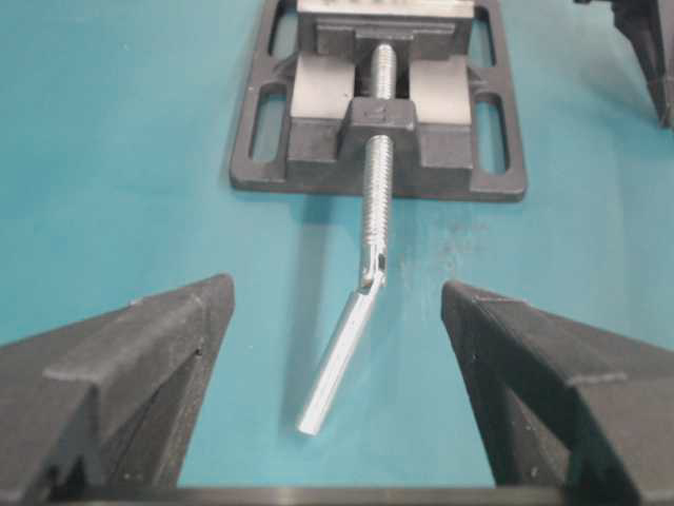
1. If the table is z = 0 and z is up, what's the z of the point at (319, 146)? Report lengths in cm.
2.7 cm
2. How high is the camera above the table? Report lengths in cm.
28.3 cm
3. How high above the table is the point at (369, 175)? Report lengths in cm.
4.3 cm
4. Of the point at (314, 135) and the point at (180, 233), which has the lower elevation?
the point at (180, 233)
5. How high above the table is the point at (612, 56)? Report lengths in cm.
0.0 cm
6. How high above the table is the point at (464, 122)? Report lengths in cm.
2.8 cm
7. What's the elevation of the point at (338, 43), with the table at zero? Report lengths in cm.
3.8 cm
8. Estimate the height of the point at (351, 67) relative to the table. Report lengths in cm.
2.8 cm
